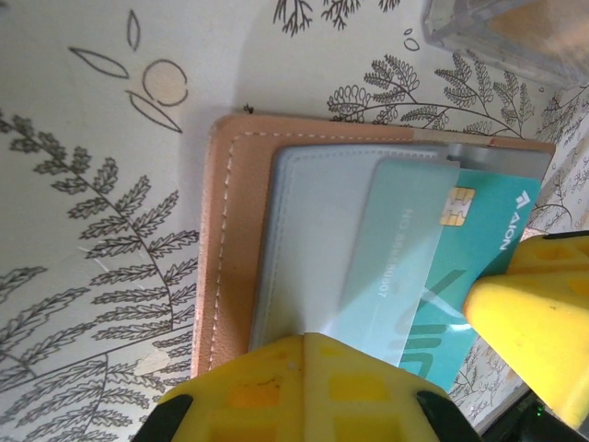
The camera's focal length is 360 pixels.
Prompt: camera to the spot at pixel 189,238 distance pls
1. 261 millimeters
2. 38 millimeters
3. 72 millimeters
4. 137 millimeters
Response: 3.

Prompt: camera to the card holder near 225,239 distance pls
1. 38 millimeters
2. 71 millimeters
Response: 2.

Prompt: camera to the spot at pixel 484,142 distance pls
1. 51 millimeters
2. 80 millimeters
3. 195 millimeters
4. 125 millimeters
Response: 4.

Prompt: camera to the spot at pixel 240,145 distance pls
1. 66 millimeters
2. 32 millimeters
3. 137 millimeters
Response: 1.

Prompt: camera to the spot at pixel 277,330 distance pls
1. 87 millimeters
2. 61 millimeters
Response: 1.

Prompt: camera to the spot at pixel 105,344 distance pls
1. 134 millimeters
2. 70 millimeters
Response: 2.

